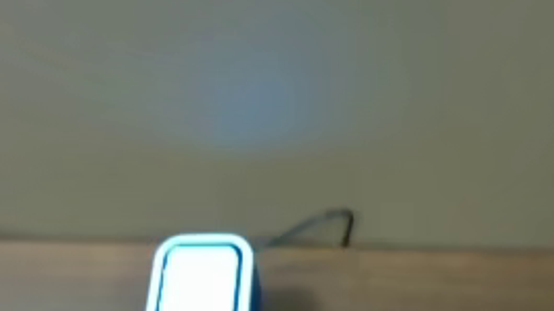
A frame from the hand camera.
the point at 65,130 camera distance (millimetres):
657
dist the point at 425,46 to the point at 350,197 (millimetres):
189
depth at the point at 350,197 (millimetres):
652
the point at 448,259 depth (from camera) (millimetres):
672
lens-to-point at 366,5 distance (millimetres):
501
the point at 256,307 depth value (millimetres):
614
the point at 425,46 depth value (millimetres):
516
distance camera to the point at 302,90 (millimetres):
570
